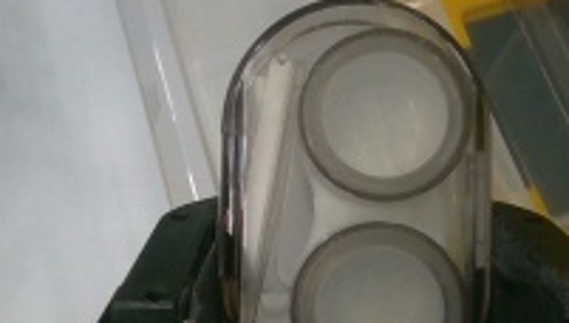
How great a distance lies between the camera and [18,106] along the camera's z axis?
365mm

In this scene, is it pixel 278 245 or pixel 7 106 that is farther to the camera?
pixel 7 106

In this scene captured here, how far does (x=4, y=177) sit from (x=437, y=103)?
32.3 centimetres

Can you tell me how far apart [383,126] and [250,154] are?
1.8 centimetres

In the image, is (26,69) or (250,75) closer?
(250,75)

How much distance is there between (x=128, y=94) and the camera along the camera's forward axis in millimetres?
371

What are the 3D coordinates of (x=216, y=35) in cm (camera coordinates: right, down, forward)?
(-4.2, -7.7, 39.0)

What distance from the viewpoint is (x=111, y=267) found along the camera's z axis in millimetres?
329

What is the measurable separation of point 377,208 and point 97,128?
308mm

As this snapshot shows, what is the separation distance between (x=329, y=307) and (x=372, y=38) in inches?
1.36

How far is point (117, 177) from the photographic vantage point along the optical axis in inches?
13.79

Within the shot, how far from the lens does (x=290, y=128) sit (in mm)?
81

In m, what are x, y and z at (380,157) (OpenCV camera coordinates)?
(0.012, 0.000, 0.079)

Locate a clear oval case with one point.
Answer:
(380, 111)

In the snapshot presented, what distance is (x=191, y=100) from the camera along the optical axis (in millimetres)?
371

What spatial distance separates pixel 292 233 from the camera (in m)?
0.08

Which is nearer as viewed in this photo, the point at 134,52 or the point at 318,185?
the point at 318,185

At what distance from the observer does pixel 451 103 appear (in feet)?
0.26
